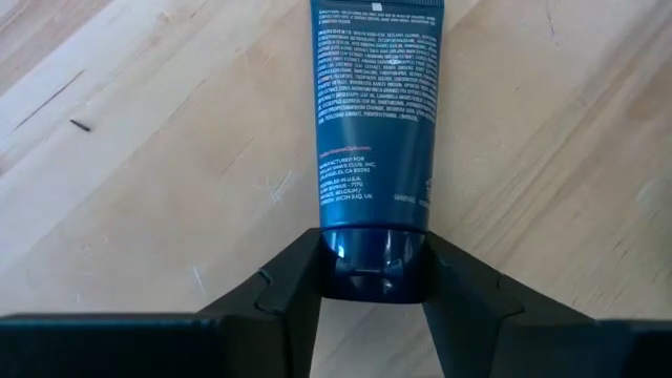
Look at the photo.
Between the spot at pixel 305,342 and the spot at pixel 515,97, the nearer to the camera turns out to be the spot at pixel 305,342.
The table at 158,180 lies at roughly 108 mm from the camera.
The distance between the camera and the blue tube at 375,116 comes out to 94 mm.
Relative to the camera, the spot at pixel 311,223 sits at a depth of 110 mm.
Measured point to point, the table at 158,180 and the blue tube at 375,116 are 71 mm apart.
